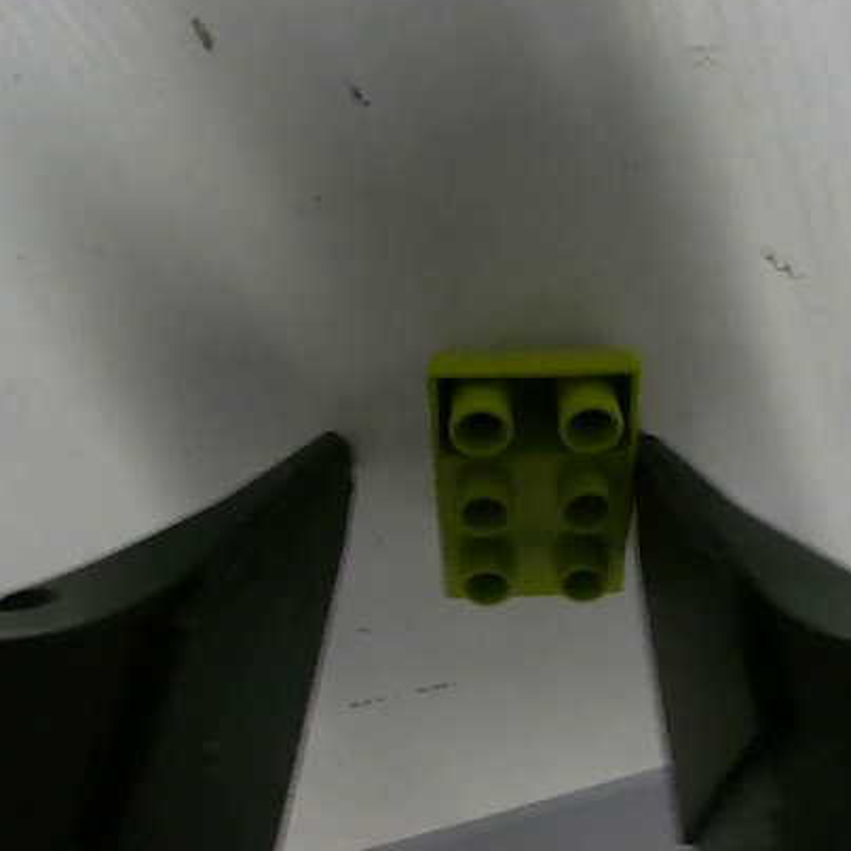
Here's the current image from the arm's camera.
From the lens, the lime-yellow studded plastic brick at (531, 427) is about 13 cm away.
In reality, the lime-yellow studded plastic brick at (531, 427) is 3 cm wide.
